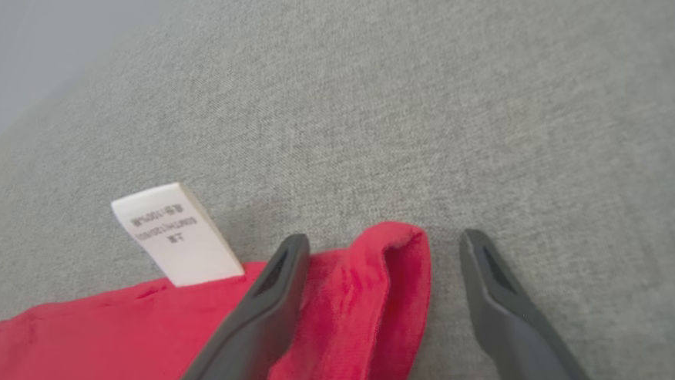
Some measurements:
Tell me the distance between pixel (98, 216) and pixel (247, 174). Report lengths in metres. Digits only.

0.093

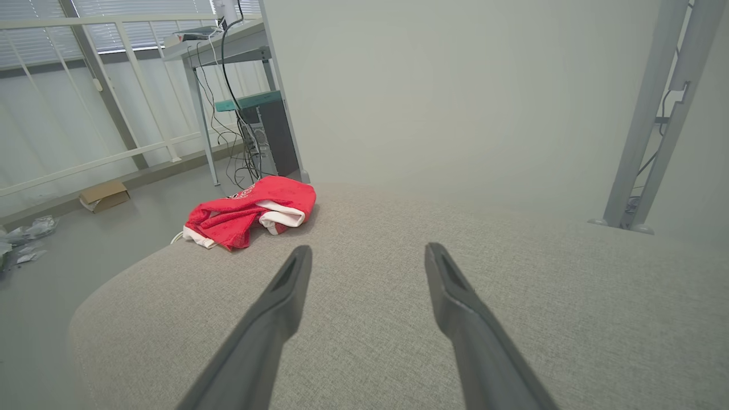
Tell me the distance between pixel (666, 191) and pixel (535, 135). Report lengths in metres. Digits only.

0.250

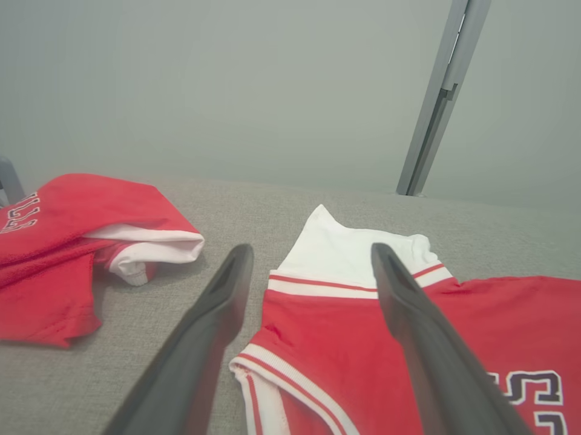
Tell me the distance between pixel (287, 328) and pixel (142, 205). Report lengths in metres. Digits only.

0.156

